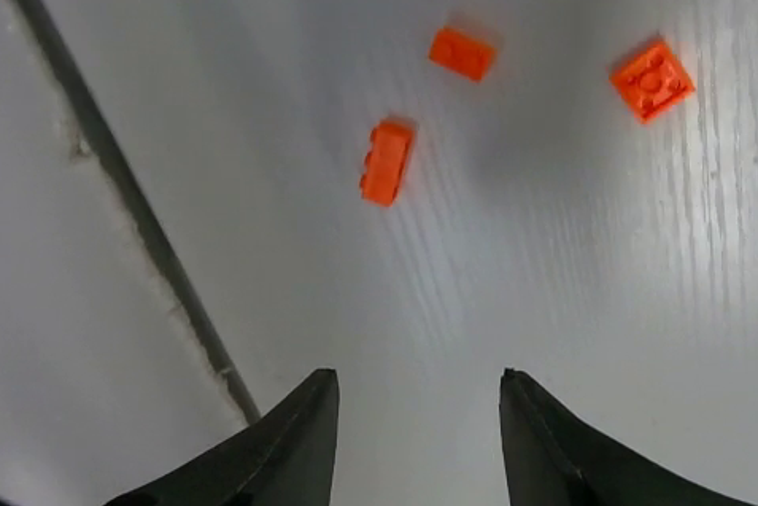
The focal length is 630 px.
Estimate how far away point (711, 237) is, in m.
0.18
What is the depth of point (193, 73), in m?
0.19
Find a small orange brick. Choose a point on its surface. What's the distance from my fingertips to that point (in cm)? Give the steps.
Where the fingertips would meet: at (417, 382), depth ≈ 14.9 cm
Small orange brick: at (652, 83), depth ≈ 16.4 cm
Ahead = object depth - fingertip depth = 16.4 - 14.9 = 1.5 cm
Right of the fingertips ≈ 6.1 cm
Down from the fingertips ≈ -7.6 cm
Straight-line distance = √(ahead² + right² + down²) = √(1.5² + 6.1² + (-7.6)²) = 9.9 cm
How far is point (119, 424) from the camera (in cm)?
28.4
